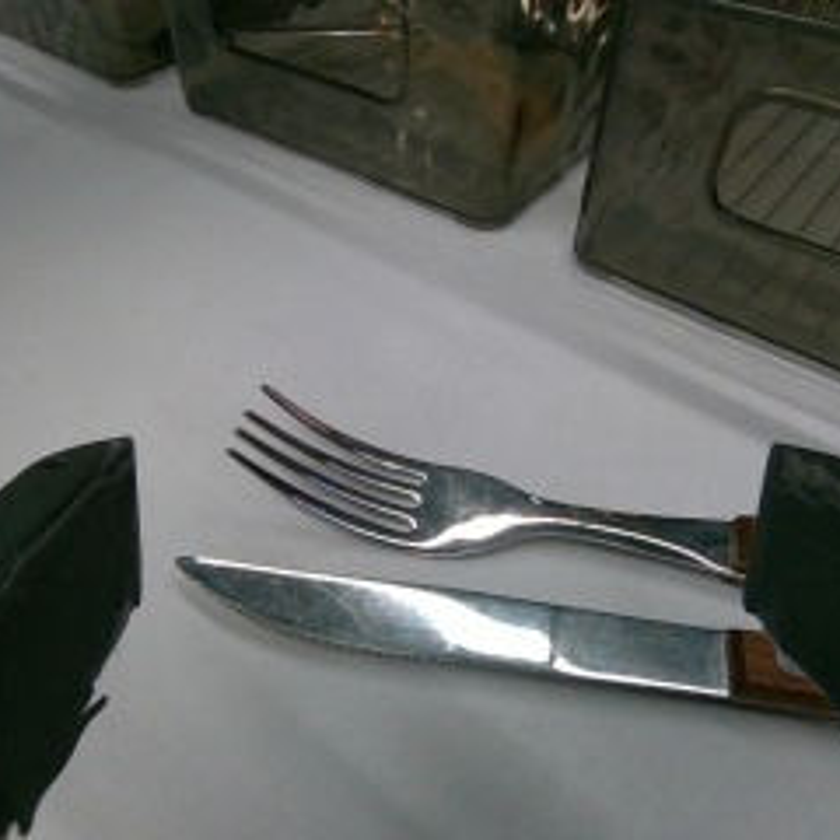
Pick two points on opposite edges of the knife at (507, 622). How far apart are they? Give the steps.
True span ≈ 1.3 cm
Endpoints: (501, 665), (511, 599)
Apparent span = √((511 - 501)² + (665 - 599)²) = 67 px
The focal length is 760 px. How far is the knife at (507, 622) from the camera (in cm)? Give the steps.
Depth = focal length · true span / apparent span = 760 · 1.3 / 67 = 14.7 cm
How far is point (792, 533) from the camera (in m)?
0.09
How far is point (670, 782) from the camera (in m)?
0.13
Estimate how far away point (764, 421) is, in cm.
18.0
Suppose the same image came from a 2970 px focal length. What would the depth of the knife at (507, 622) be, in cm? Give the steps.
Depth = focal length · true span / apparent span = 2970 · 1.3 / 67 = 57.6 cm
